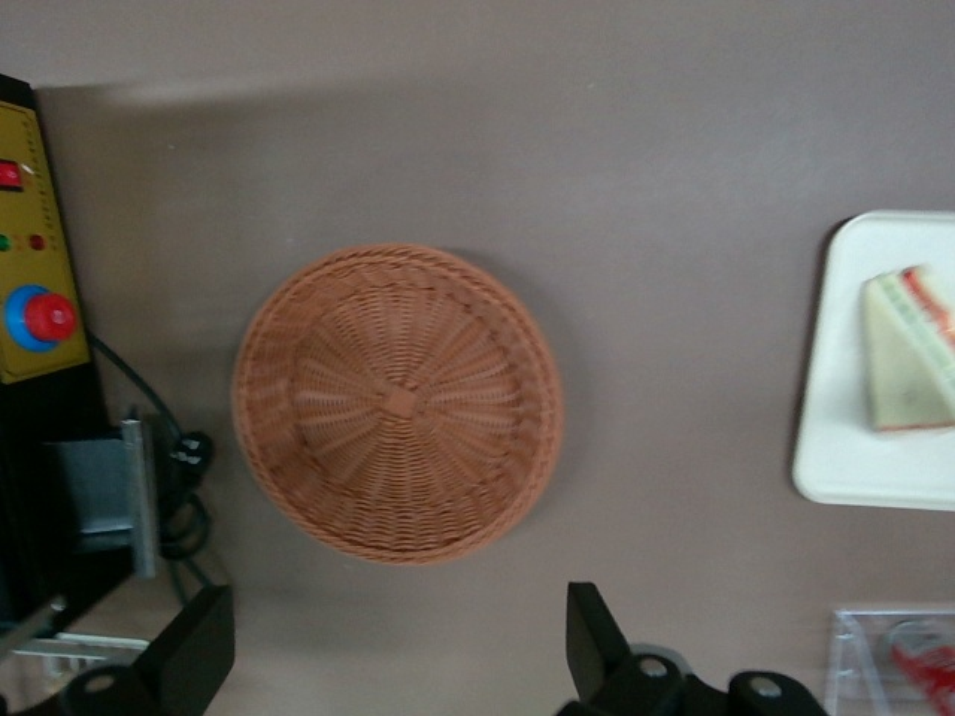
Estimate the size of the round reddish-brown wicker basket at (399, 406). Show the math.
Physical size: about 28.9 cm
Edges: (325, 258), (472, 551)
Size in pixels = sqrt((472 - 325)^2 + (551 - 258)^2) = 328 px
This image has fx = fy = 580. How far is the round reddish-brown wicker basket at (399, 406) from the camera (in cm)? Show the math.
Distance from the camera = focal length * physical size / size in pixels = 580 * 28.9 / 328 = 51.1 cm
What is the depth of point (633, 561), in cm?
57.6
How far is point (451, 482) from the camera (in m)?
0.554
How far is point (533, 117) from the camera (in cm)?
49.5
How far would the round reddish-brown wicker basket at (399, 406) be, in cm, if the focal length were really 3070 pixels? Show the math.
Distance from the camera = focal length * physical size / size in pixels = 3070 * 28.9 / 328 = 270.5 cm
